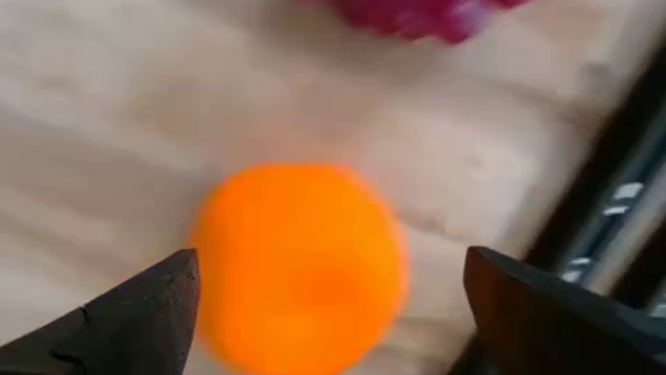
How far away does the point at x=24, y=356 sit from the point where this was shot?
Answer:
Around 55 millimeters.
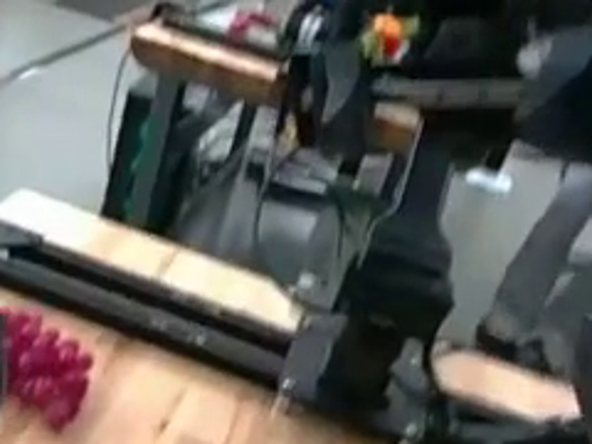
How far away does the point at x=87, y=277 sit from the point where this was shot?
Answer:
Around 738 millimeters.
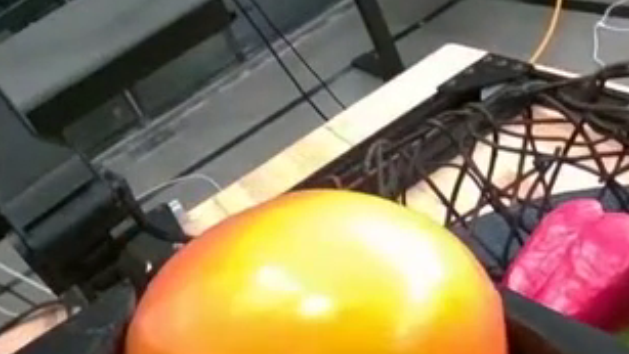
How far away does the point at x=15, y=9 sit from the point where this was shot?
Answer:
Around 3122 millimeters.
